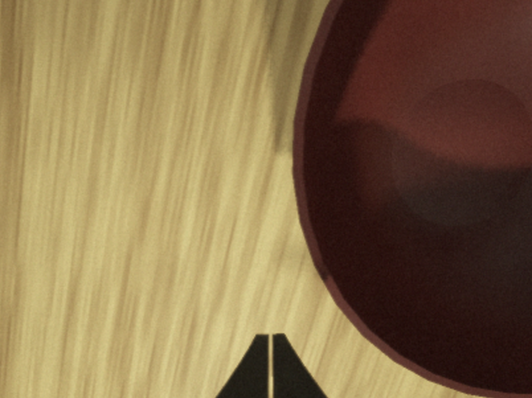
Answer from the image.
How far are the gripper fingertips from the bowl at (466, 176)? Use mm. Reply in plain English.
Measured at the fingertips, my distance to the bowl is 116 millimetres.
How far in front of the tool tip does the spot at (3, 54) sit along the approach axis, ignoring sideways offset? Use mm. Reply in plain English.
In the pointing direction, the distance still to close between the jaws and the spot at (3, 54) is 54 millimetres.
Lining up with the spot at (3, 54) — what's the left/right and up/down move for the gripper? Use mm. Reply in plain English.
The sideways and vertical offset from the gripper's axis to the spot at (3, 54) is 118 millimetres left and 108 millimetres up.
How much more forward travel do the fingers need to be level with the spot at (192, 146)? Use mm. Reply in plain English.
Along where the gripper points, the separation between its tips and the spot at (192, 146) is 52 millimetres.
